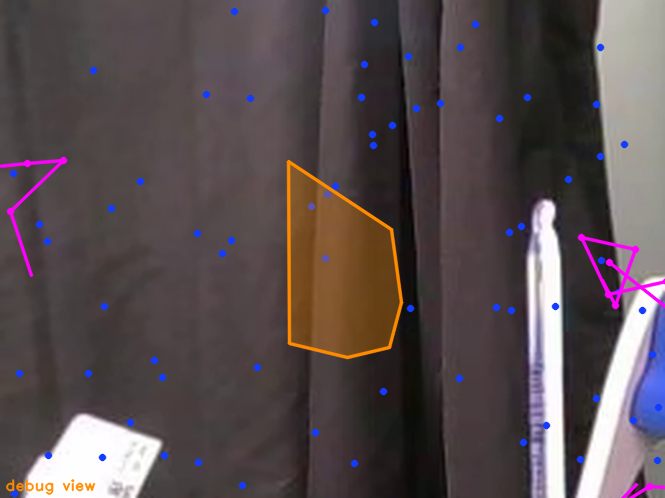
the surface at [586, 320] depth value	1.006 m
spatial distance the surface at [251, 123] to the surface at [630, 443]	0.766 m
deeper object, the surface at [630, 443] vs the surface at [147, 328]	the surface at [147, 328]
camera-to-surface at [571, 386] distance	0.994 m
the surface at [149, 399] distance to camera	1.210 m
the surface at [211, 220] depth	1.190 m
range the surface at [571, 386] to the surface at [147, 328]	0.504 m
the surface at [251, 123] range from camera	1.170 m
